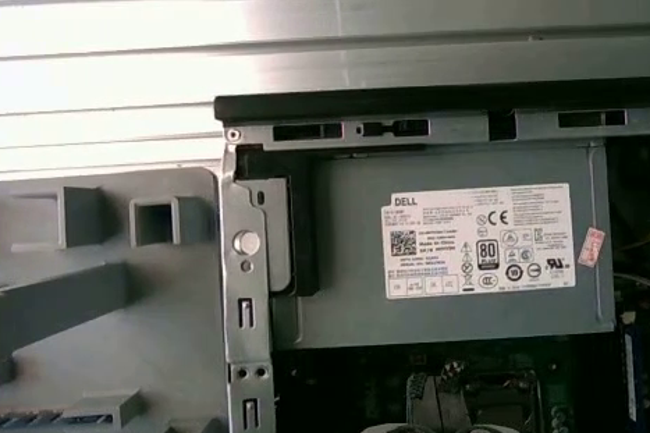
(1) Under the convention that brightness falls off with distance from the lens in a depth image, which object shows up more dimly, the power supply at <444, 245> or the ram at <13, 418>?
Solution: the ram
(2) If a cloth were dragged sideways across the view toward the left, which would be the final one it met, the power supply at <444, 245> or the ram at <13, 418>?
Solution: the ram
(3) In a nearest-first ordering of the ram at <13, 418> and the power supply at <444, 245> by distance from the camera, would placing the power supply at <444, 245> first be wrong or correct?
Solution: correct
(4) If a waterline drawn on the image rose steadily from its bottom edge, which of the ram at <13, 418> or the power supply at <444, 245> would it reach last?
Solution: the power supply
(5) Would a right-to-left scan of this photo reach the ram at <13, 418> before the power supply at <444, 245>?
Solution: no
